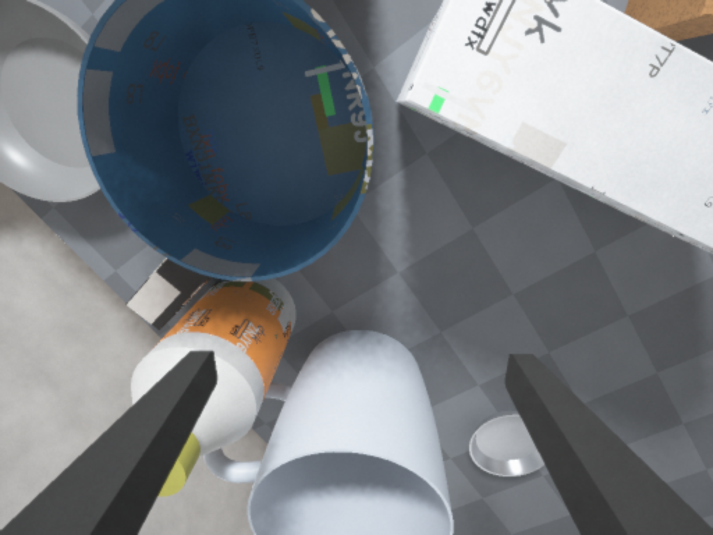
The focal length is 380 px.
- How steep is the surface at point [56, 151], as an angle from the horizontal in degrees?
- 0°
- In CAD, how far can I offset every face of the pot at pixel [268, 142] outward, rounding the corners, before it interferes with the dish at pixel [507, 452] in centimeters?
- 18.4 cm
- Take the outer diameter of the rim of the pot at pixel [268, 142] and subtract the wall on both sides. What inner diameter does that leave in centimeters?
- 11.4 cm
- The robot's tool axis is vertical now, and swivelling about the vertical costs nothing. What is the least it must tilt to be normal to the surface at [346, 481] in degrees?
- 86°
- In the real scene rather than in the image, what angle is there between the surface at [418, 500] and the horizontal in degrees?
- 88°
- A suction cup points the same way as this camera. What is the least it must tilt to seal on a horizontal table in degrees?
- 24°
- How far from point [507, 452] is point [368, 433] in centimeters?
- 17.8 cm
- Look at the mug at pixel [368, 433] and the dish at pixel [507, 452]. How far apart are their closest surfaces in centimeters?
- 4.5 cm
